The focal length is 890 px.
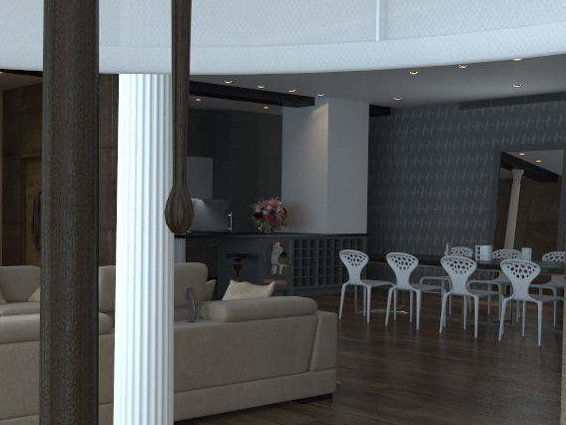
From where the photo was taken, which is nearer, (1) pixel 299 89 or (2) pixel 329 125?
(1) pixel 299 89

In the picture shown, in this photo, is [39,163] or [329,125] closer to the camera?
[39,163]

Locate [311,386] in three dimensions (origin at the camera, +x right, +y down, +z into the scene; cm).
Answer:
(19, 115, 582)

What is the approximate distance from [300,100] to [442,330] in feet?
16.5

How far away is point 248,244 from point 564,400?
8.99 m

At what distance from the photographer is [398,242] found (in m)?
14.8

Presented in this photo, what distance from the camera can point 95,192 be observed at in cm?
25

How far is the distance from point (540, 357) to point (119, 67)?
7.89m

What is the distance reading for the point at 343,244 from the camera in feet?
46.0

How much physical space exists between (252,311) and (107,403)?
3.70 ft

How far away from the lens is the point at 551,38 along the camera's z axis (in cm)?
52

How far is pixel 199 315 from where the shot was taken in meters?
5.50

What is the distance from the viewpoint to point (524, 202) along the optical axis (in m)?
13.1

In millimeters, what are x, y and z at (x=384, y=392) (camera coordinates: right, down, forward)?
(715, 1271, 6262)

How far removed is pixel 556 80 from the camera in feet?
38.4

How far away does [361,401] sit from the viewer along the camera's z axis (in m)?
5.94

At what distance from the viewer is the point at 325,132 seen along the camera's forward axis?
44.3ft

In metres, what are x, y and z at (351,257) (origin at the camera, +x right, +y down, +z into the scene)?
(0.80, 0.53, 10.39)

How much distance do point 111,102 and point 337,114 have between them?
13.4 ft

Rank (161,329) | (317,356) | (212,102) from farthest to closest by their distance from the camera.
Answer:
1. (212,102)
2. (317,356)
3. (161,329)

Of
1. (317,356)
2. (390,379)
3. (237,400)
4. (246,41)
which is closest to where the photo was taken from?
(246,41)

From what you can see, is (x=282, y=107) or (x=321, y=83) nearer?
(x=321, y=83)

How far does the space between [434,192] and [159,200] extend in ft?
39.5
